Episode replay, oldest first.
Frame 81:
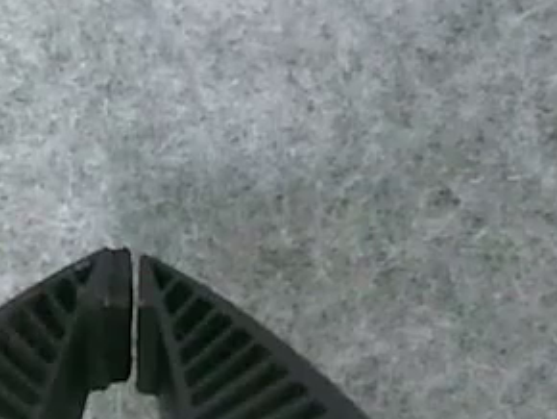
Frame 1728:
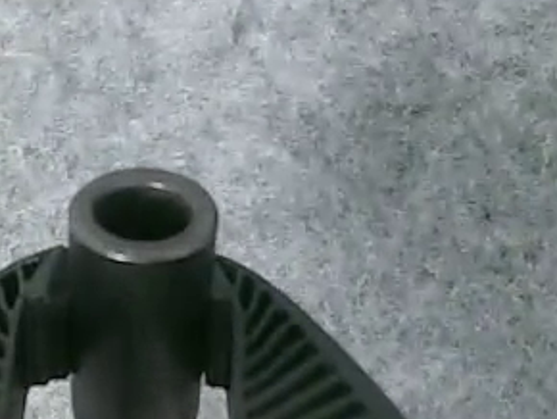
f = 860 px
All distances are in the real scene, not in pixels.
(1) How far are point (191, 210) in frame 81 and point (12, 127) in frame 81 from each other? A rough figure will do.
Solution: It's about 32 mm.
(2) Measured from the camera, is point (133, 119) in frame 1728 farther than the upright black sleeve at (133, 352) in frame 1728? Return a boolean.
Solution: True
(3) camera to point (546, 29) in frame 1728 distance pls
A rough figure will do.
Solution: Looks like 224 mm.
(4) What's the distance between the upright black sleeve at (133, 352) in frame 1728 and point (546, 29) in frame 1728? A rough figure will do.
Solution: Estimated: 153 mm.
